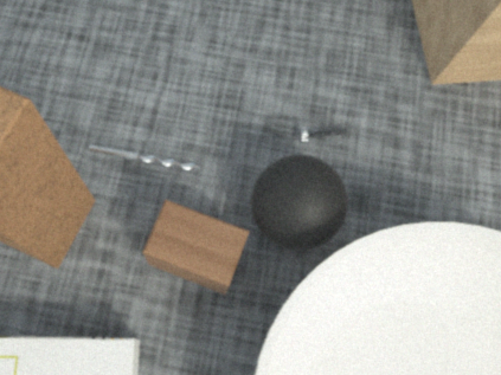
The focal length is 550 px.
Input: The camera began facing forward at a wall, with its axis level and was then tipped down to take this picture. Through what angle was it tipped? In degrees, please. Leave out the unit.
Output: 72
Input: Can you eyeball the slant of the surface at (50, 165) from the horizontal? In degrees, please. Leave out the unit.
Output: 90
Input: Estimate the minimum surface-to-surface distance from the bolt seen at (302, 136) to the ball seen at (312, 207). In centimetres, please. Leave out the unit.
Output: 2
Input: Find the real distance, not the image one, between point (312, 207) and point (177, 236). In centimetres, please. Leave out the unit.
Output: 6
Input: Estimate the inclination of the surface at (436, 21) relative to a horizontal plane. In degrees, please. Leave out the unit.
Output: 90
